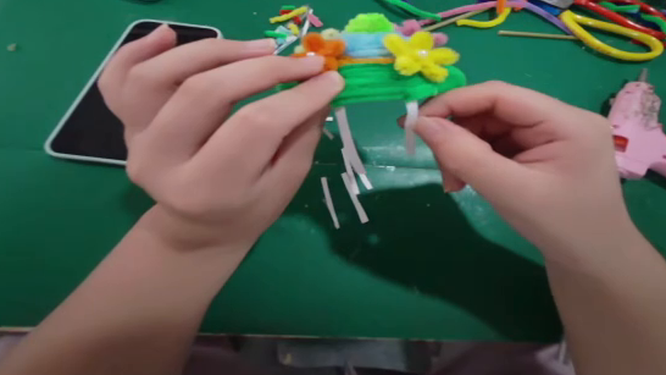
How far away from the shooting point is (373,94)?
12.9cm

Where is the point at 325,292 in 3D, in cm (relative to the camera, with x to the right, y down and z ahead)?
(-0.3, 7.6, 26.3)

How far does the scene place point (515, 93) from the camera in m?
0.13

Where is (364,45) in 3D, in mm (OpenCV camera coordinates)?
(12, -70, 134)

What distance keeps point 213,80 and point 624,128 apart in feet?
0.97

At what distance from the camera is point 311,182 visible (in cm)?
27.7

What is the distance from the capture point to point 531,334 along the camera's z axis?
0.839ft

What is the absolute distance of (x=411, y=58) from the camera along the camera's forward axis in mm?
127

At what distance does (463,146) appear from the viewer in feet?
0.44

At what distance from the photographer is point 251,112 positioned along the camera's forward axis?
0.11 metres

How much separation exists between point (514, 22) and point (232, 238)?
13.14 inches

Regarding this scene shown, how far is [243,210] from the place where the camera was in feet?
0.48

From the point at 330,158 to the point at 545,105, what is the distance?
173mm

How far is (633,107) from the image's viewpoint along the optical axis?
0.869 ft

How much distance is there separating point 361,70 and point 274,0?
9.99 inches

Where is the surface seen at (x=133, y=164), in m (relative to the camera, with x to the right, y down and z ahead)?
(-0.064, -0.011, 0.133)

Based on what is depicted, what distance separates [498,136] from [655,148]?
0.20m
